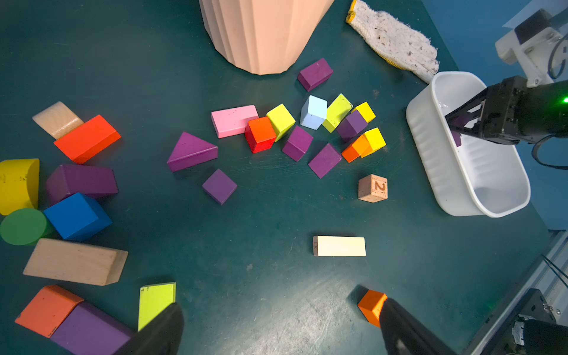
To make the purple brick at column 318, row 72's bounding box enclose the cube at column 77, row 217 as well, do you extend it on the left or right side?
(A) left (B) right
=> A
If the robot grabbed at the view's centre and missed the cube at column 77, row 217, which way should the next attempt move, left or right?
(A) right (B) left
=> B
